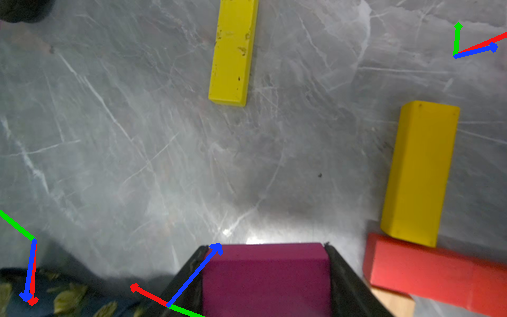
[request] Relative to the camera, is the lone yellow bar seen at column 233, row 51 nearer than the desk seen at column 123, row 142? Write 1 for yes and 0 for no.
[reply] 1
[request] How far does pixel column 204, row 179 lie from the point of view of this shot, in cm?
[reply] 15.7
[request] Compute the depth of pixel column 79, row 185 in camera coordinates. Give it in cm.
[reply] 17.6
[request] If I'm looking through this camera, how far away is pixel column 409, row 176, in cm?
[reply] 12.3
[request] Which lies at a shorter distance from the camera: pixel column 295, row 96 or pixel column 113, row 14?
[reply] pixel column 295, row 96
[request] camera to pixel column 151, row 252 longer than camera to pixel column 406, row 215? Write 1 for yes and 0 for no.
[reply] 1
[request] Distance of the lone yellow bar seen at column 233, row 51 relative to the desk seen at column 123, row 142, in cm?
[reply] 13.1
